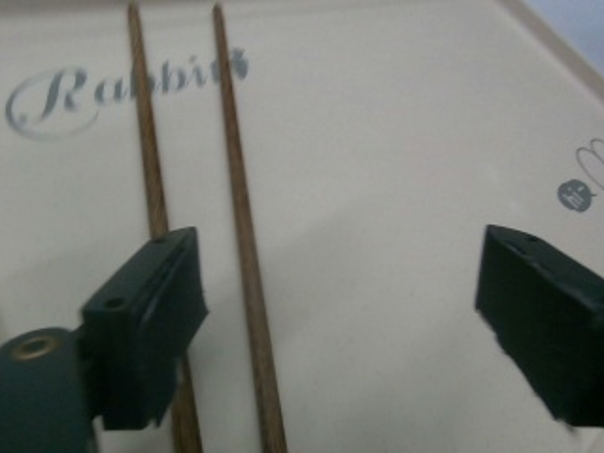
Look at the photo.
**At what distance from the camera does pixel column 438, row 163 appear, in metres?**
Approx. 0.200 m.

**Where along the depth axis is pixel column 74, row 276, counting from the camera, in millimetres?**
Approx. 121 mm.

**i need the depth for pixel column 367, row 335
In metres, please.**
Approx. 0.142 m.

